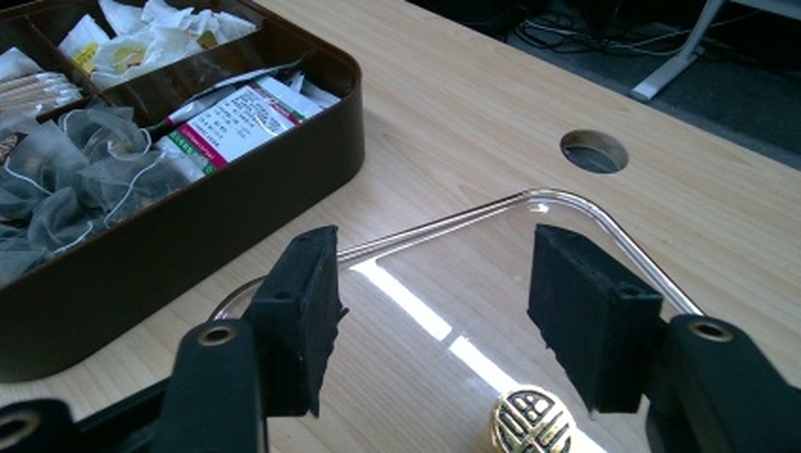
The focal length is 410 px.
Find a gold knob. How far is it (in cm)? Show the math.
Location: (531, 423)
Edges: (494, 419), (573, 419)
Size in the image = 573 - 494 = 79 px
Actual size ~ 3.2 cm
Depth = focal length * actual size / size in the image = 410 * 3.2 / 79 = 16.6 cm
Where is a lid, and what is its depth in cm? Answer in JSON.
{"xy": [605, 221], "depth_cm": 26.0}
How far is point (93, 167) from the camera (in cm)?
20.4
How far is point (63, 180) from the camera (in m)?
0.20
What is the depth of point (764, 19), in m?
1.66
